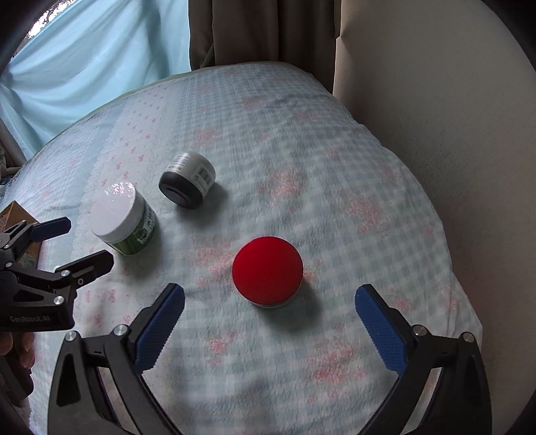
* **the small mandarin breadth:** not found
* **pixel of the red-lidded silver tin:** (267, 271)
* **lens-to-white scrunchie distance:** not in view
